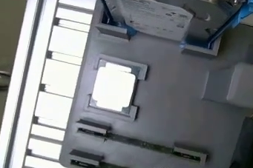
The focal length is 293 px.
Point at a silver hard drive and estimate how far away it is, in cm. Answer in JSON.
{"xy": [153, 9], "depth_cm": 23.1}
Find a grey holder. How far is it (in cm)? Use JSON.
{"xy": [179, 112], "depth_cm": 33.2}
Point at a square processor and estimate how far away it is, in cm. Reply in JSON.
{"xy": [113, 84], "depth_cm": 31.9}
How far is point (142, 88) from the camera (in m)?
0.33
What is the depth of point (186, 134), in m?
0.33
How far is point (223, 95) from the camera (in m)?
0.21
